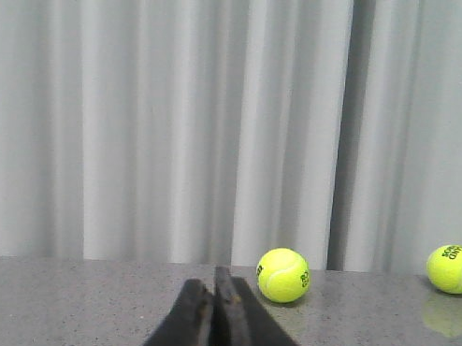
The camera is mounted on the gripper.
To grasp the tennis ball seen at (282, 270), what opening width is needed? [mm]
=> 65 mm
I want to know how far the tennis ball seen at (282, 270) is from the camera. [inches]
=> 22.0 in
